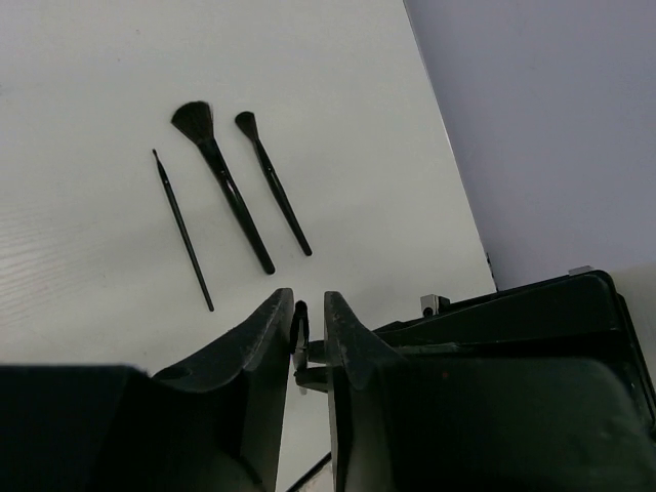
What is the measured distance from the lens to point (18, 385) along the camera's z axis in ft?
0.108

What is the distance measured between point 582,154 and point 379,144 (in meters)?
0.323

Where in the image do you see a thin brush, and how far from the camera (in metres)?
[182,231], 0.375 metres

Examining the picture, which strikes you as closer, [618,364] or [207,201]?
[618,364]

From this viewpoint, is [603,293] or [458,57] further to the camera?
[458,57]

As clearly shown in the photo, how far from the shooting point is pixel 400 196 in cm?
59.0

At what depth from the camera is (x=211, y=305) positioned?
0.383 meters

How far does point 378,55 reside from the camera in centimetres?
60.6

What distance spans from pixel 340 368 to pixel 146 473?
0.142 feet

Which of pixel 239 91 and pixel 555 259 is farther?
pixel 555 259

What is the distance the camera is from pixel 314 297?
0.463m

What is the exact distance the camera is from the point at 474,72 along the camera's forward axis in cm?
68.7

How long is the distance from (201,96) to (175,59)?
0.136 feet

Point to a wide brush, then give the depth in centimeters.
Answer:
[230,191], 40.6 centimeters

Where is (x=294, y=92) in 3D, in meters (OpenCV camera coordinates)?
(-0.036, -0.196, 0.490)

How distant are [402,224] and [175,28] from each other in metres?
0.371

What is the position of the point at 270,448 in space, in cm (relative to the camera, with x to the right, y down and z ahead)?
(-1.4, 5.1, 10.4)

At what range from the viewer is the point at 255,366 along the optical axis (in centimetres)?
8.2

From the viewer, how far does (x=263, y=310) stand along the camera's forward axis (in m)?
0.119
